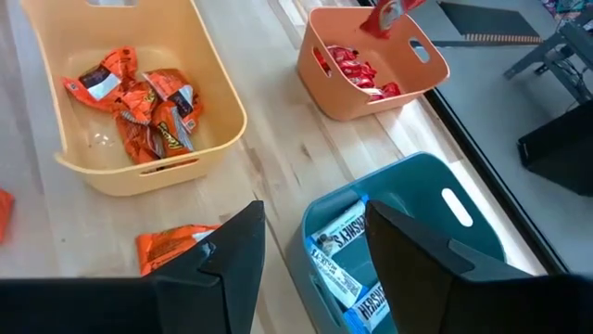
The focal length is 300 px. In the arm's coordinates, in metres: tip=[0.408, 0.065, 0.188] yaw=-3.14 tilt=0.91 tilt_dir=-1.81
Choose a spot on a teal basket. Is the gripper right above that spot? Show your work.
Teal basket: pixel (406, 185)
Where the gripper would land: (242, 288)
Error right in the picture ~ 0.184 m
Error up in the picture ~ 0.122 m
Picture right, in the arm's axes = (cos(yaw), sin(yaw)) = (cos(-3.14), sin(-3.14)) = (-1.000, -0.002)
Picture up, in the arm's axes = (-sin(yaw), cos(yaw)) = (0.002, -1.000)
Move = error right * picture right + error up * picture up = 0.184 * (-1.000, -0.002) + 0.122 * (0.002, -1.000) = (-0.184, -0.122) m
Target = tip + move = (0.408, 0.065) + (-0.184, -0.122) = (0.224, -0.057) m
Length of the move = sqrt((-0.184)**2 + (-0.122)**2) = 0.221 m
Lined up (within 0.02 m)? 0.221 >= 0.02, so no
